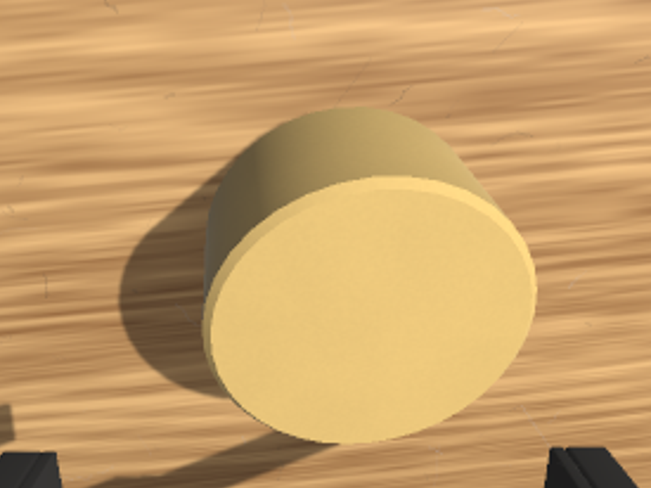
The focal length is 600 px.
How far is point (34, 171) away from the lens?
0.106m

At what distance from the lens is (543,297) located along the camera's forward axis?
0.138 meters

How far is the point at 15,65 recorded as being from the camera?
0.096 meters

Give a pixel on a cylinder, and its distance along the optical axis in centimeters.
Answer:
[361,280], 9.0 centimeters

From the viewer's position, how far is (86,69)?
99 millimetres

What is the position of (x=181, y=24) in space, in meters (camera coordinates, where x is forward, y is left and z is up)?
(0.098, 0.023, 0.034)

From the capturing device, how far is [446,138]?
0.115 m

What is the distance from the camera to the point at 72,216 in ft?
0.364

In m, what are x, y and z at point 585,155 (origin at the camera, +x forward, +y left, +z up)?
(0.121, -0.049, 0.016)

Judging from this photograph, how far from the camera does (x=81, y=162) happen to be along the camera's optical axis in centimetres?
10.6

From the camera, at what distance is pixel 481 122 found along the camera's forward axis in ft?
0.374
